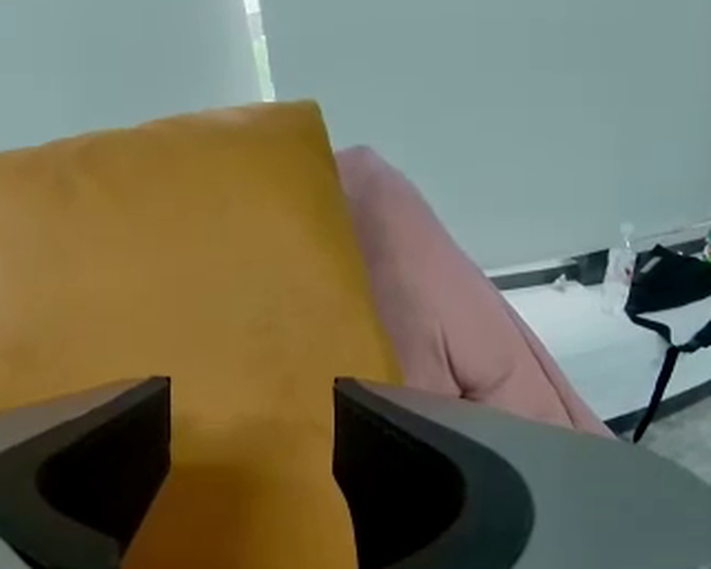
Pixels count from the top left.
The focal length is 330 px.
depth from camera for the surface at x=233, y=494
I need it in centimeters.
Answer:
18.6 centimeters.
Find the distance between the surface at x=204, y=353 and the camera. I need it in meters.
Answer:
It's about 0.201 meters away.
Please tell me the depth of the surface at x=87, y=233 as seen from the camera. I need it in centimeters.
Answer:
The depth is 18.8 centimeters.
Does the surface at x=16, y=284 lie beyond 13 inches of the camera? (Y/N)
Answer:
N
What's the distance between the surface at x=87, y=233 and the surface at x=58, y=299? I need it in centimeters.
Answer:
That's roughly 5.3 centimeters.
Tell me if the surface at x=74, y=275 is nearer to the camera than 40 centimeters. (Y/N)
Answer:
Y
